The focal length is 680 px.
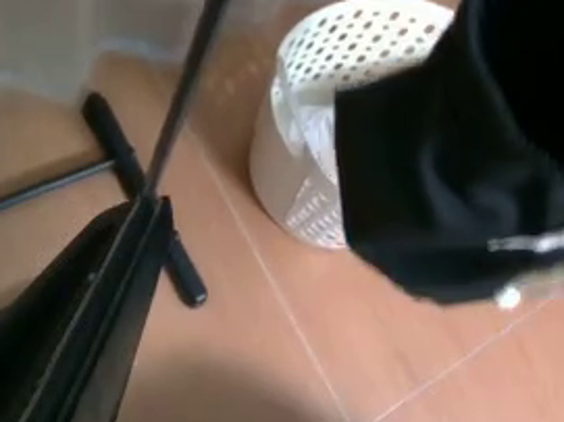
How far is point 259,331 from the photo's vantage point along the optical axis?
1249mm

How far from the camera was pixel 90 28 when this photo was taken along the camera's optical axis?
1.16 metres

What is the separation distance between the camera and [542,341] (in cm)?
140.6

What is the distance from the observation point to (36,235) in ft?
3.96

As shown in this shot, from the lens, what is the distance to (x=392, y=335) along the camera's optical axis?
131.6 cm

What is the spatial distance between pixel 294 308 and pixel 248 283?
9.8 cm

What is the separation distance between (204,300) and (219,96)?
42.7 centimetres

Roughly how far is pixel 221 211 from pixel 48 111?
1.163 ft

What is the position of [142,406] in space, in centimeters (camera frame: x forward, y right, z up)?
(114.9, -22.7, -32.8)

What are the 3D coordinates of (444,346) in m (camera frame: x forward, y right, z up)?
(1.338, 0.331, -0.276)

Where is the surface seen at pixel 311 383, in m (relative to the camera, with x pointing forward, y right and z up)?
(1.237, 0.057, -0.319)

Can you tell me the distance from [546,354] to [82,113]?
3.465 ft

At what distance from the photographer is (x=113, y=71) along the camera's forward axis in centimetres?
135.7

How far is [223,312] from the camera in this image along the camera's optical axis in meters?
1.25

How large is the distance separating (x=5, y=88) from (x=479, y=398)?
1.07m

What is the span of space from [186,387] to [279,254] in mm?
305

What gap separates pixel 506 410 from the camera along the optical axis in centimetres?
131.9

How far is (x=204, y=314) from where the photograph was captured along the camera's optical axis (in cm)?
123.4
